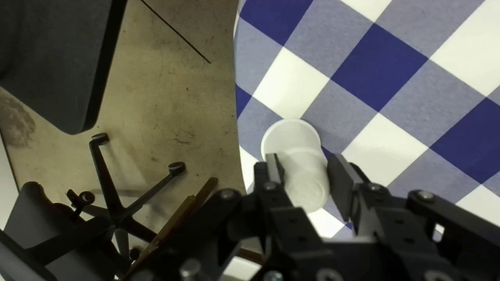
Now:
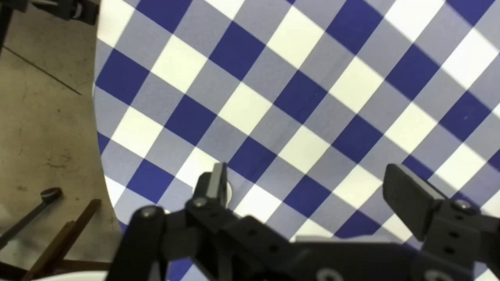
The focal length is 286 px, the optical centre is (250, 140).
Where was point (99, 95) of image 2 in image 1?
[243, 32]
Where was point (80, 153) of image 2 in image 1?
[202, 131]
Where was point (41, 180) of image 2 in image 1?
[170, 154]
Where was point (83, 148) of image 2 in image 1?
[205, 127]
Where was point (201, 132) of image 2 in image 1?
[392, 90]
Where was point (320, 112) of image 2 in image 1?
out of view
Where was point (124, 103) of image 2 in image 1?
[275, 42]
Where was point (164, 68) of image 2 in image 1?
out of view
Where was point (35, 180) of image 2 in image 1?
[165, 153]
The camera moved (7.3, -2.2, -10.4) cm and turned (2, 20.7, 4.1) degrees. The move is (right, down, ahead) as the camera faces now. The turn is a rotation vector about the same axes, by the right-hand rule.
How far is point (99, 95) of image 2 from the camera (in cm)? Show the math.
In image 1: (243, 32)
Lens distortion: small
With the camera's turn undone = (243, 32) rotated by (-2, -20.7, -4.1) degrees = (126, 40)
Disparity in y = 40 − 95 = -55 px
Pixels from centre = 40 − 140 = -100 px
Depth = (focal length × move down − pixels from centre × move ahead) / disparity = (286 × (-2.2) − (-100) × (-10.4)) / (-55) = (-629.2 − 1040) / (-55) = -1669.2 / (-55) = 30.3 cm
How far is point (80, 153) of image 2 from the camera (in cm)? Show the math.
In image 1: (202, 131)
Lens distortion: small
With the camera's turn undone = (202, 131) rotated by (-2, -20.7, -4.1) degrees = (83, 149)
Disparity in y = 149 − 153 = -4 px, too small to triangulate
Depth by eye ≈ 118.8 cm
